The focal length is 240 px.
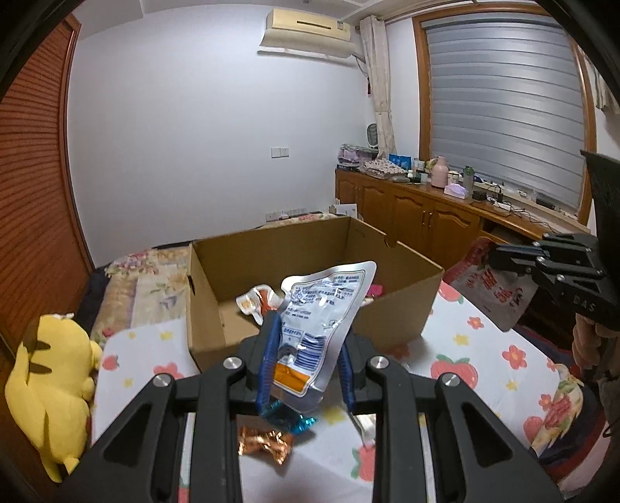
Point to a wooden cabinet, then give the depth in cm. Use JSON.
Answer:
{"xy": [422, 215], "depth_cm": 148.6}

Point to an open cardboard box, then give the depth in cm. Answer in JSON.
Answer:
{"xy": [391, 310], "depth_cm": 24.7}

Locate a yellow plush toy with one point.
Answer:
(50, 387)

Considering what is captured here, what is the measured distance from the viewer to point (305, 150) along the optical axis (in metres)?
2.076

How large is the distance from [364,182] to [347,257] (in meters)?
1.664

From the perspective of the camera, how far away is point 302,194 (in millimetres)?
2262

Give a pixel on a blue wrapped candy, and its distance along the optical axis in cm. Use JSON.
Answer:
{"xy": [289, 420], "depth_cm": 20.9}

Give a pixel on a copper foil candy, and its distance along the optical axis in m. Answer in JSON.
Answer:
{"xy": [264, 445], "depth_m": 0.176}

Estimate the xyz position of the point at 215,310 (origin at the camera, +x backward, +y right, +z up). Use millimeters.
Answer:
(-346, -144, -84)

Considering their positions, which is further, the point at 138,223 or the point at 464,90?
the point at 138,223

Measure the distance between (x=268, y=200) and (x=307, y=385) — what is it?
2.148m

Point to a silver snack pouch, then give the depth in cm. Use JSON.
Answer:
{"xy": [320, 321], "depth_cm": 10.8}

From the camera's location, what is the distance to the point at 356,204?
2142 mm

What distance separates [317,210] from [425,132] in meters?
1.320

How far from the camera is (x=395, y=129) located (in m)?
1.901

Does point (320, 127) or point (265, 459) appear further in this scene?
point (320, 127)

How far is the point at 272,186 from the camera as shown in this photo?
6.858 ft

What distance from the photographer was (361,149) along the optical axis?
6.665 ft

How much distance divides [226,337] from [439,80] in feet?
7.359

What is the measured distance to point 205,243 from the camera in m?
0.359

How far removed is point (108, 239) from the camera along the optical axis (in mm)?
1523

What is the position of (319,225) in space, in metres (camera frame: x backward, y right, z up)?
(-0.435, 0.021, 0.056)

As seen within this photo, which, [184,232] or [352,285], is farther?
[184,232]
